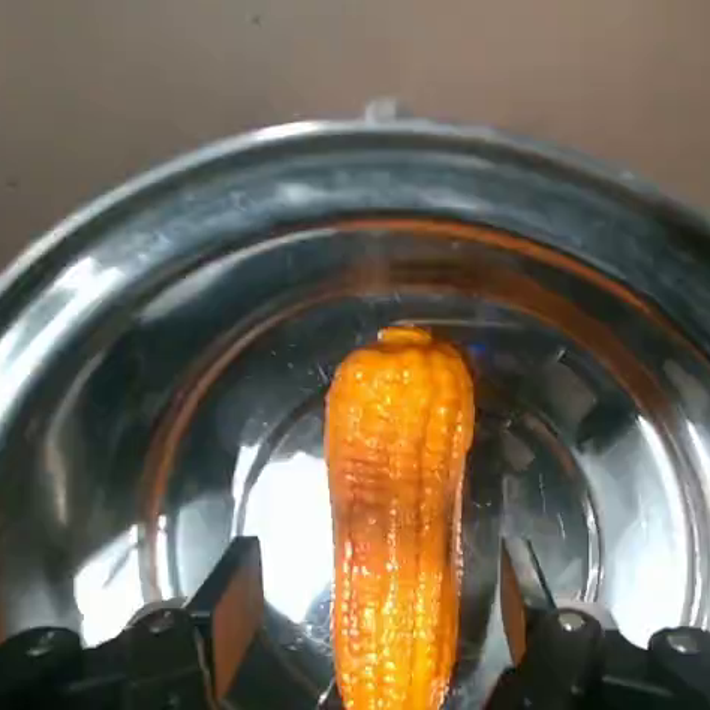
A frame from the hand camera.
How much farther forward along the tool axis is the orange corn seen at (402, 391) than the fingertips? 2.5 cm.
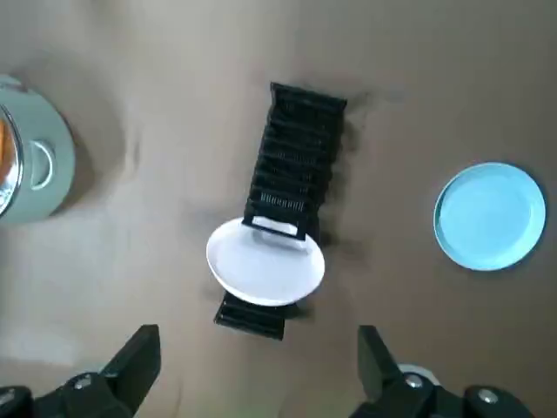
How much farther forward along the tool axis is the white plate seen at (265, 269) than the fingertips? 36.7 cm.
